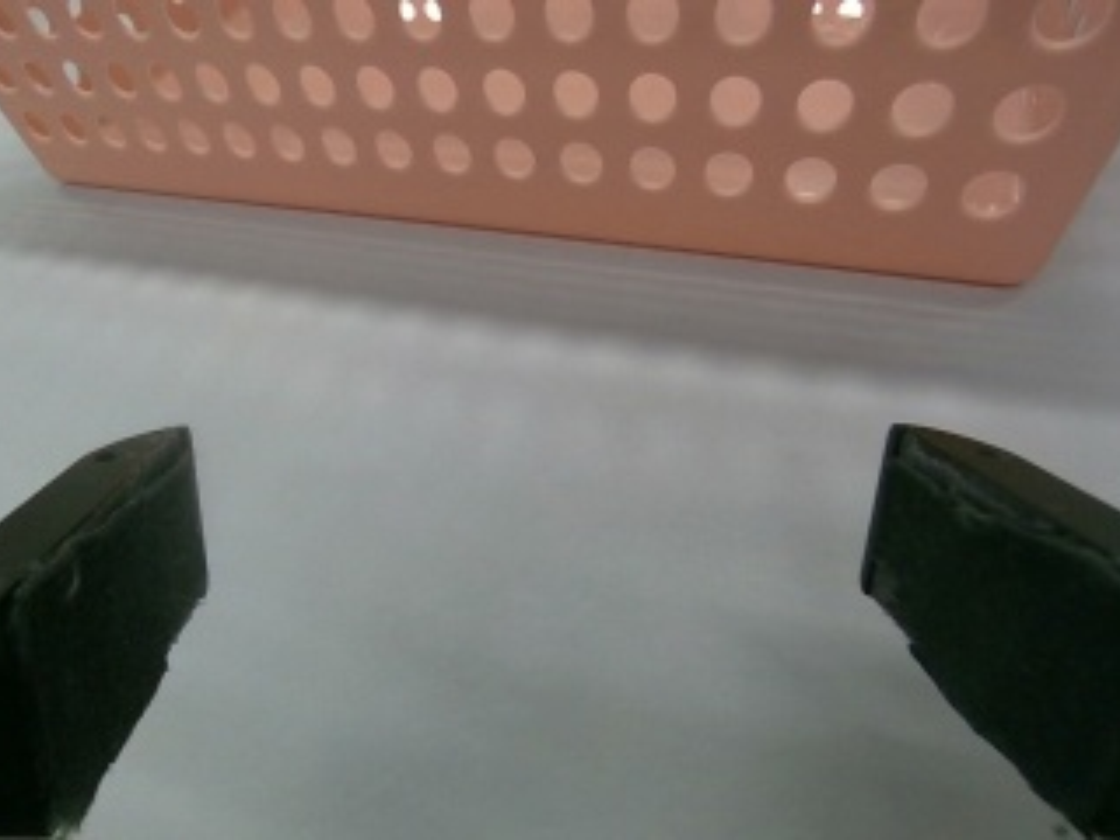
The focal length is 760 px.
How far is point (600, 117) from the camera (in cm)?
14.9
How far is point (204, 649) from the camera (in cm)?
12.8
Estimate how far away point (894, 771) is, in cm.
9.9
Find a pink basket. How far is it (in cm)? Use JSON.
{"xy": [883, 134], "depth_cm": 13.1}
